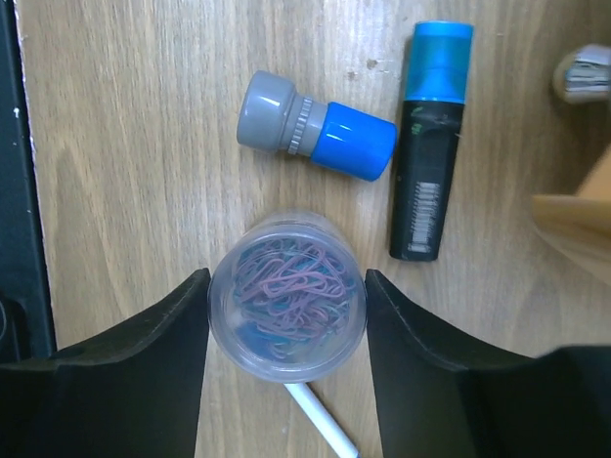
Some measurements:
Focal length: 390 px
the slim white pen @ (321, 422) observed depth: 20.3 centimeters
more distant of the spot at pixel (205, 440) / the blue cap @ (440, 62): the spot at pixel (205, 440)
measured depth of the spot at pixel (167, 68): 17.8 centimeters
